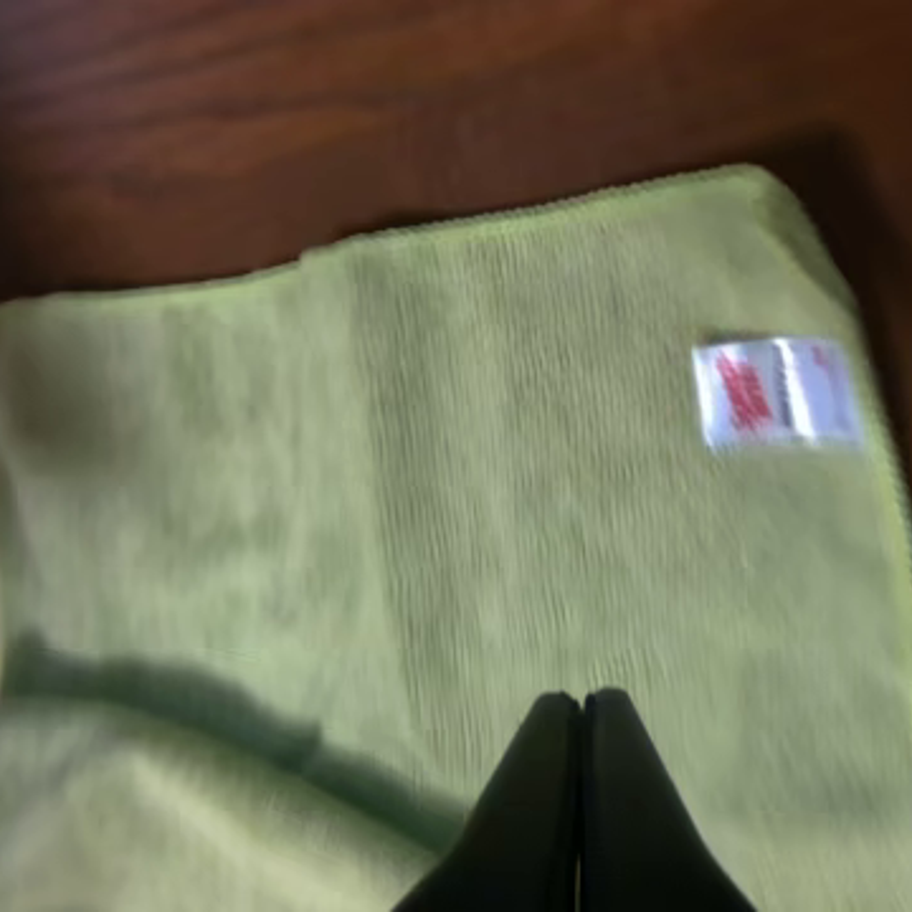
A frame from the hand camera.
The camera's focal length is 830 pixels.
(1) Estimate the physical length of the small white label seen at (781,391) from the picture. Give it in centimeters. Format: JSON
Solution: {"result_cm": 3.4}
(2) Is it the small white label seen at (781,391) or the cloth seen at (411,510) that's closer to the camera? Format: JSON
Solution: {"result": "small white label"}
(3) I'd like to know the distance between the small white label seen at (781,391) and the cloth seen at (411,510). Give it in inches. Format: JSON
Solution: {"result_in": 4.0}
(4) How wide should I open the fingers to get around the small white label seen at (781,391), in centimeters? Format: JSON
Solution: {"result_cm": 2.3}
